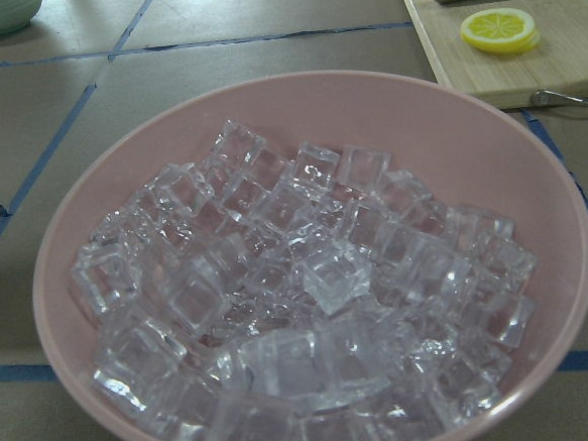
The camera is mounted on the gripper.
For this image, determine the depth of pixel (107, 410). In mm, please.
approx. 130 mm
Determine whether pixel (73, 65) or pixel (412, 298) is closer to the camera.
pixel (412, 298)
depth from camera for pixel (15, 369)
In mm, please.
approx. 256 mm
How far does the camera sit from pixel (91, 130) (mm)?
approx. 428 mm
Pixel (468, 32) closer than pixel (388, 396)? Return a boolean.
false
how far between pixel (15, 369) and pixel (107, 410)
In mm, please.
approx. 164 mm
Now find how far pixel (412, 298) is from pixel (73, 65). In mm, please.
approx. 500 mm
